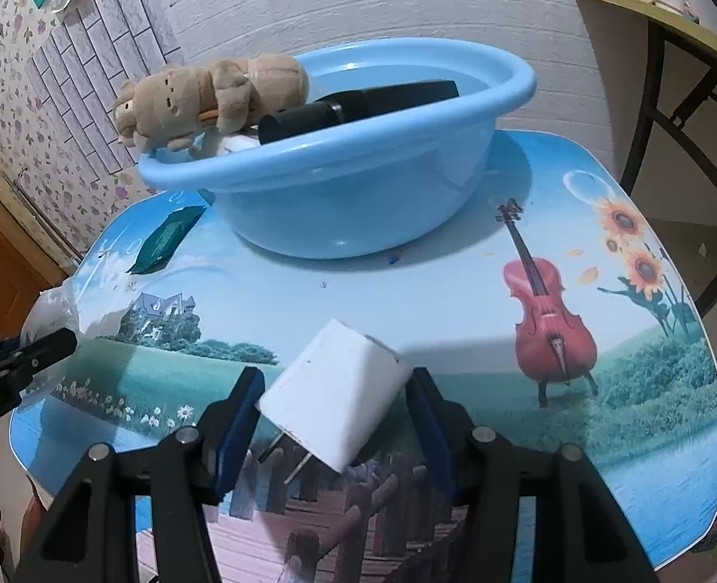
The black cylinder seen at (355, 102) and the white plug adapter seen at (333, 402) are 12.2 centimeters apart.
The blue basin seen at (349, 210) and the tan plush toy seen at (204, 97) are 9.7 centimeters apart.
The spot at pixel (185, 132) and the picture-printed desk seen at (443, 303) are 16.3 centimeters apart.
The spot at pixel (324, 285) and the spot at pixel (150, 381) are 12.5 centimeters apart.
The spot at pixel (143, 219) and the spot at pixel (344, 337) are 32.8 centimeters apart.
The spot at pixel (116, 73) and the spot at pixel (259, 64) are 84.6 centimeters apart.
